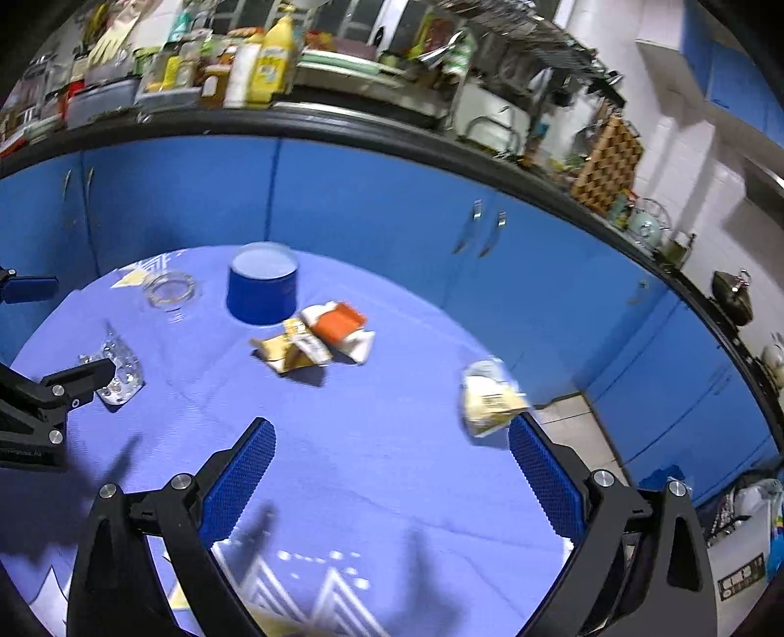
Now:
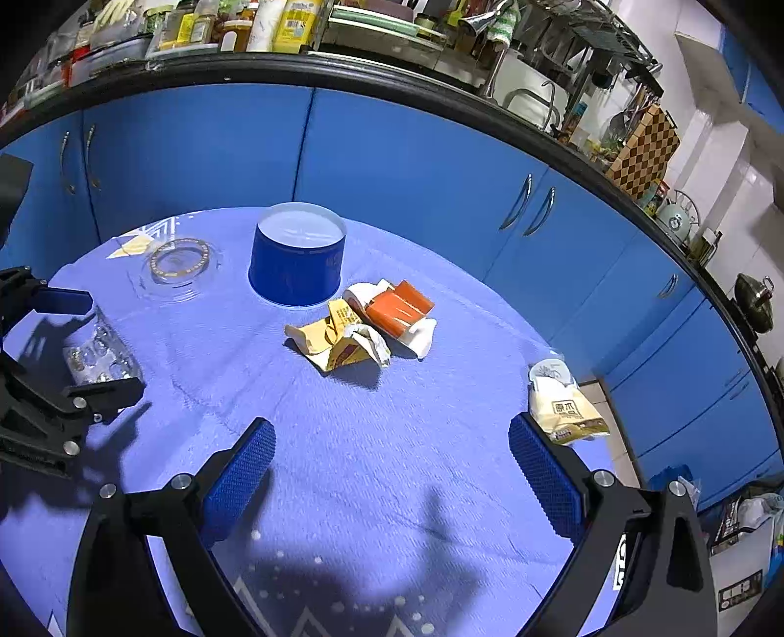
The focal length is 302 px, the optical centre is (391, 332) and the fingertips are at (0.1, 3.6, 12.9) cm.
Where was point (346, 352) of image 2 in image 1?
[297, 358]
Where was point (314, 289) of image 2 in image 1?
[276, 312]
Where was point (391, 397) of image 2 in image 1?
[334, 393]
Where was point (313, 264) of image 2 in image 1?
[272, 291]
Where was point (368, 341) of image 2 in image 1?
[309, 347]
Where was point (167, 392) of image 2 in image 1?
[161, 389]
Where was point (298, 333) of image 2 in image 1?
[261, 345]
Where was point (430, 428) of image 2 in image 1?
[369, 417]
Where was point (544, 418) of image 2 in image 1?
[472, 409]
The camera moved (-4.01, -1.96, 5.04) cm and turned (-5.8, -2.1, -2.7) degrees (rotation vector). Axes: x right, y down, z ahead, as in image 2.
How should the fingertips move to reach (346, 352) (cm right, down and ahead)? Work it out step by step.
Match in image 1: (297, 358)
Lens distortion: too large to triangulate
Estimated depth: about 18.9 cm
Right of the camera = (x - centre x) * depth / focal length = (346 - 391) * 18.9 / 302 = -2.8 cm
Down from the camera = (y - centre y) * depth / focal length = (352 - 332) * 18.9 / 302 = 1.3 cm
Offset = (right, down, depth) - fingertips = (-2.8, 1.3, 18.9) - (0.1, 3.6, 12.9) = (-2.9, -2.3, 6.0) cm
Between the fingers? no
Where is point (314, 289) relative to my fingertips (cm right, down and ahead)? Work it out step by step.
Match in image 1: (276, 312)
Lens distortion: too large to triangulate
Estimated depth: about 22.2 cm
Right of the camera = (x - centre x) * depth / focal length = (314 - 391) * 22.2 / 302 = -5.7 cm
Down from the camera = (y - centre y) * depth / focal length = (289 - 332) * 22.2 / 302 = -3.2 cm
Offset = (right, down, depth) - fingertips = (-5.7, -3.2, 22.2) - (0.1, 3.6, 12.9) = (-5.8, -6.8, 9.3) cm
Between the fingers? no
